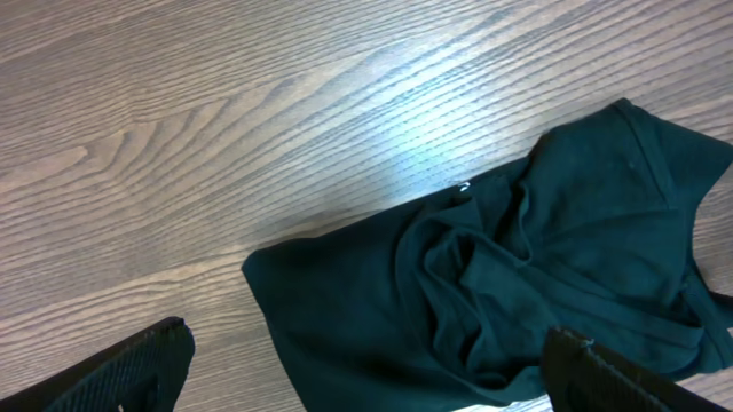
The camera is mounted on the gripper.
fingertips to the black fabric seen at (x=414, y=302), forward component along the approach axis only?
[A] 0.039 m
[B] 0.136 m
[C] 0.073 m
[B]

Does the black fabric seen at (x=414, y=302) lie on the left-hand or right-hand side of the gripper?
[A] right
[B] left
[A]

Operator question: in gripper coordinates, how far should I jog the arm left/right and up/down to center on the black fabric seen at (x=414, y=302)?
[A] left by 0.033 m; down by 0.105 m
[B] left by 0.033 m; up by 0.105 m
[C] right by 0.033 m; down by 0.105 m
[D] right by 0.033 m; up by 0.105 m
[C]

